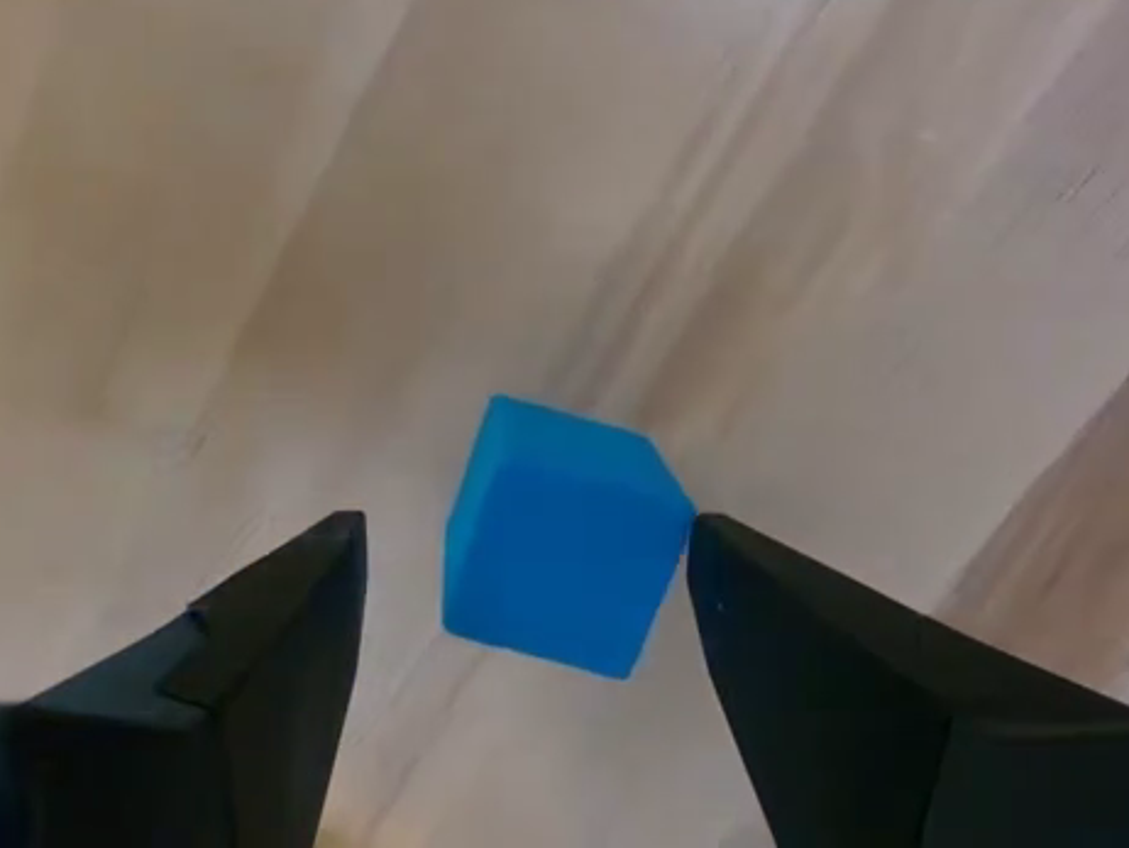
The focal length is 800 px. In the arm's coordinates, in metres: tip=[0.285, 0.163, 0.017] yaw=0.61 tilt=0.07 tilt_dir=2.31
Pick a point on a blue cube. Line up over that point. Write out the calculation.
Blue cube: at (565, 536)
Where the gripper would land: (542, 553)
Error right in the image ≈ 0.003 m
Error up in the image ≈ 0.003 m
Image right, in the arm's axes = (cos(yaw), sin(yaw)) = (cos(0.61), sin(0.61)) = (0.820, 0.573)
Image up, in the arm's axes = (-sin(yaw), cos(yaw)) = (-0.573, 0.820)
Move = error right × image right + error up × image up = 0.003 × (0.820, 0.573) + 0.003 × (-0.573, 0.820) = (0.001, 0.004) m
Goal = tip + move = (0.285, 0.163) + (0.001, 0.004) = (0.286, 0.167) m
Distance to move = √(0.001² + 0.004²) = 0.004 m
Lined up to begin with (within 0.02 m)? 0.004 < 0.02, so yes
